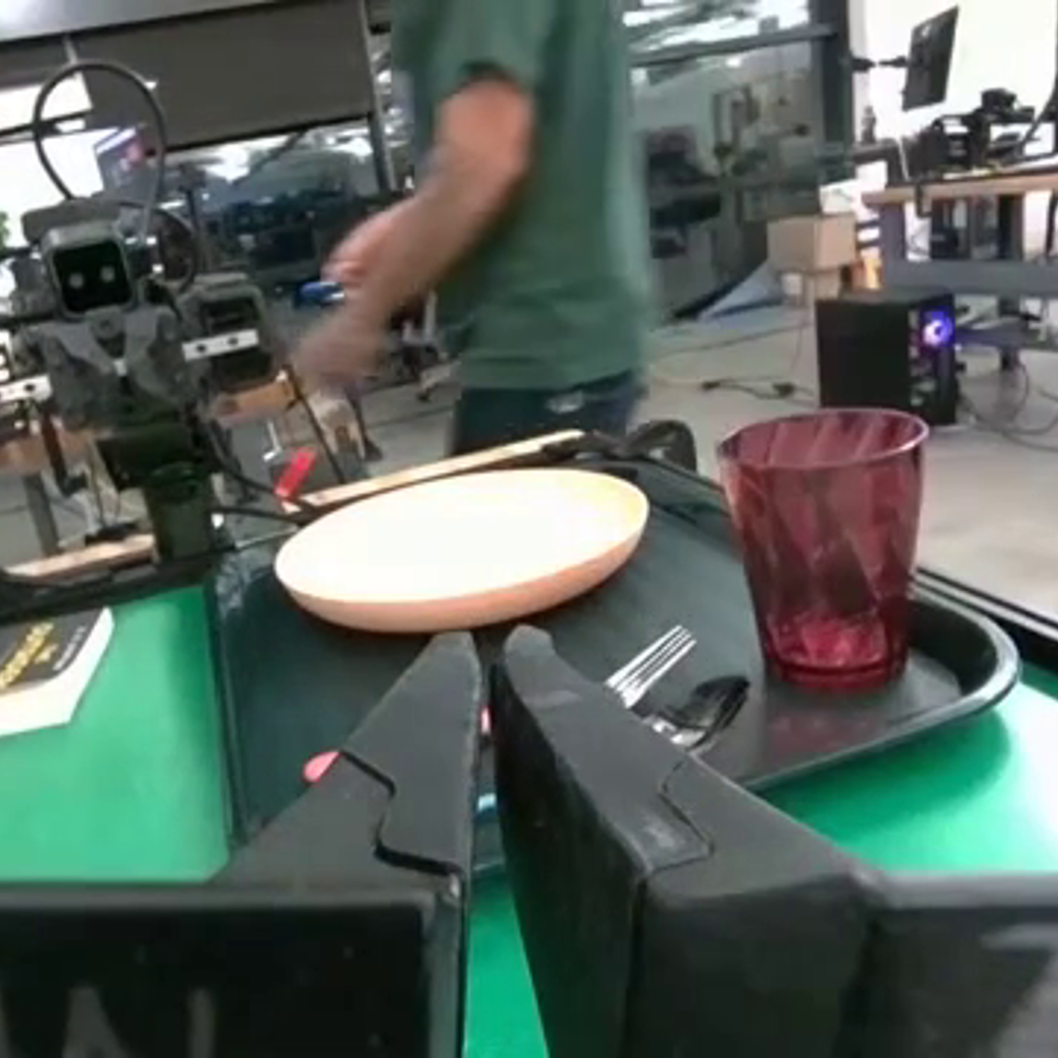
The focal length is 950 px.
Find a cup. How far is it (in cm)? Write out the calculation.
Pixel: (824, 545)
Edge pixels: (822, 409), (822, 689)
Span in pixels = 689 - 409 = 280 px
Real span ≈ 13.0 cm
Distance = focal length × real span / span in pixels = 950 × 13.0 / 280 = 44.1 cm
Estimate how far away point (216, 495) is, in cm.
78.7
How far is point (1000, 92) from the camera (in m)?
3.487
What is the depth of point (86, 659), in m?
0.615
